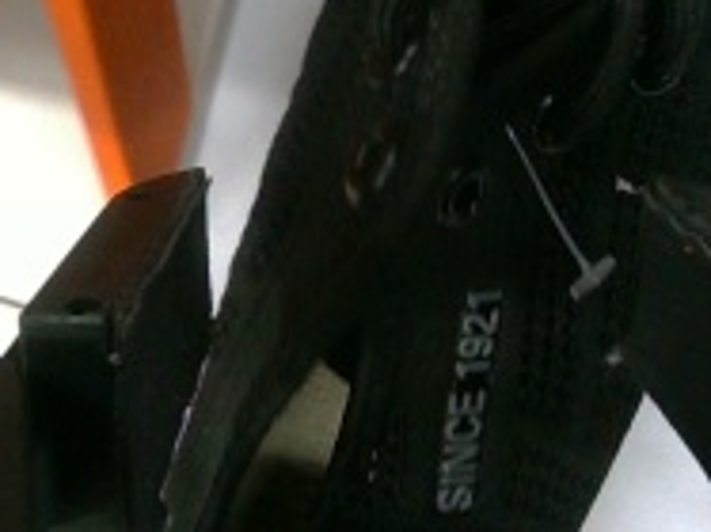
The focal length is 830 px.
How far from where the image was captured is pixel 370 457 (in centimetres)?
11.0

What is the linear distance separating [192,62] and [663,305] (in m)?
0.137

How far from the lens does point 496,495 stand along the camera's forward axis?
0.391 ft

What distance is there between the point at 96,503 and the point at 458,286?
53mm

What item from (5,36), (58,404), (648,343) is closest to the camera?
(58,404)

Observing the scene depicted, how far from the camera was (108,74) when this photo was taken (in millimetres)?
146

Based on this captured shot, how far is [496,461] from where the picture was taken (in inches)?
4.63

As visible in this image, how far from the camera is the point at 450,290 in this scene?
0.357ft

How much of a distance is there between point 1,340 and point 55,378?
158mm

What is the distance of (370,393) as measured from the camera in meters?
0.108

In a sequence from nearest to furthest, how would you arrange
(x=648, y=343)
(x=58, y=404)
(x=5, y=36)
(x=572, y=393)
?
1. (x=58, y=404)
2. (x=648, y=343)
3. (x=572, y=393)
4. (x=5, y=36)

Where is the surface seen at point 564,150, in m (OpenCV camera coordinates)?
(0.028, -0.016, 0.111)

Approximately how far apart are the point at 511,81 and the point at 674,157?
3.7 cm

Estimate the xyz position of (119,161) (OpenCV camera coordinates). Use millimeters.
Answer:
(-48, -21, 165)

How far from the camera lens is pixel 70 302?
0.076m

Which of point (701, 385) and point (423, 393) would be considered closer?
point (701, 385)

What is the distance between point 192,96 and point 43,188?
0.046 meters

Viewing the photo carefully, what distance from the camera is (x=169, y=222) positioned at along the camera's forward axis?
0.092m

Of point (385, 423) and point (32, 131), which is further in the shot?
point (32, 131)

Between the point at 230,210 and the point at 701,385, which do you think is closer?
the point at 701,385

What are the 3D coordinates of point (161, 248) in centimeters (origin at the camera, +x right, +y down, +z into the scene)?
(-2.0, -0.2, 8.6)

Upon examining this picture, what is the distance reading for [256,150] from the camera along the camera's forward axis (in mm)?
204
